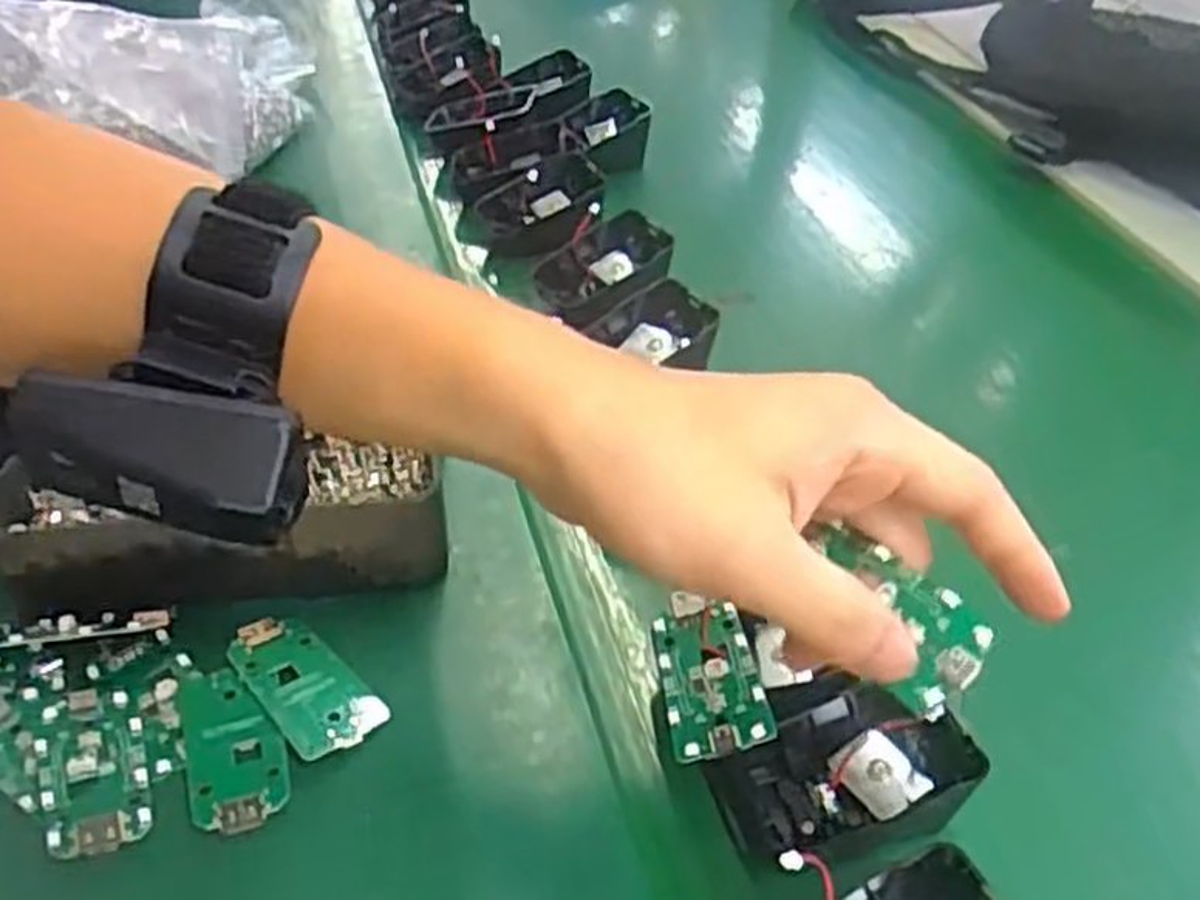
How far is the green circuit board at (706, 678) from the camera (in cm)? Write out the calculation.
Opposite edges: (679, 592), (721, 757)
Actual span ≈ 5.6 cm
Apparent span = √((721 − 679)² + (757 − 592)²) = 170 px
Focal length ≈ 1110 px
Depth = focal length × actual span / apparent span = 1110 × 5.6 / 170 = 36.6 cm
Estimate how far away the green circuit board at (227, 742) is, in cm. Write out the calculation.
Opposite edges: (224, 668), (242, 832)
Actual span ≈ 5.4 cm
Apparent span = √((242 − 224)² + (832 − 668)²) = 165 px
Depth = focal length × actual span / apparent span = 1110 × 5.4 / 165 = 36.3 cm
